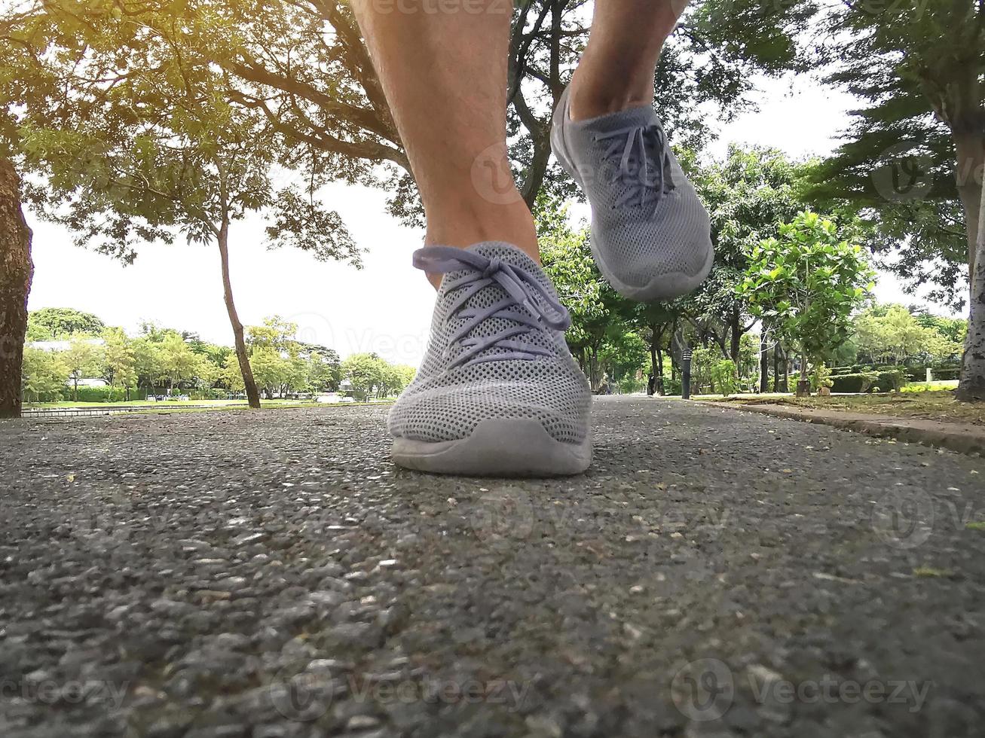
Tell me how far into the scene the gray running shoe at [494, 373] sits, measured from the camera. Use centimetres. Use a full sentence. The distance between the lens and the gray running shoe at [494, 373] is 38.5 centimeters.
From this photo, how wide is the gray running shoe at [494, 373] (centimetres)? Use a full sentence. To fit around the gray running shoe at [494, 373], the fingers should spread 9.3 centimeters.
